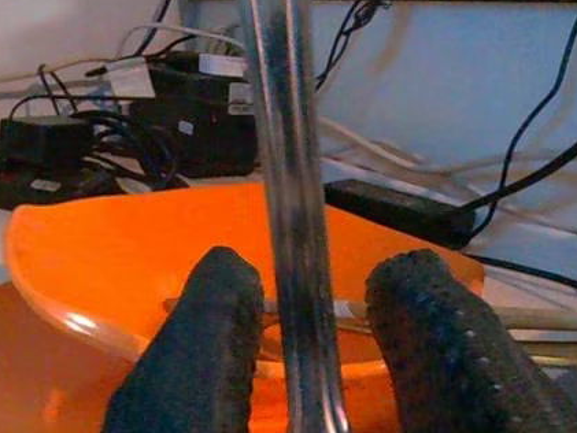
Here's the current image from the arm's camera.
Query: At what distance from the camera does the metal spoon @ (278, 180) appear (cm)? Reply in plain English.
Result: Somewhere near 9.1 centimeters.
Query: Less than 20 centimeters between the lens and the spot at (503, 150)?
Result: No.
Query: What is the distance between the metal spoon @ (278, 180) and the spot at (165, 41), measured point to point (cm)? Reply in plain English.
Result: ~67.6 centimeters
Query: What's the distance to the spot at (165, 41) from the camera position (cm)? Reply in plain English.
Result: That's 71.1 centimeters.
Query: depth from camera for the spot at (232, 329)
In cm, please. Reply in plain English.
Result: Depth: 7.9 centimeters.
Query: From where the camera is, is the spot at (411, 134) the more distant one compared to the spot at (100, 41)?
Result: No.
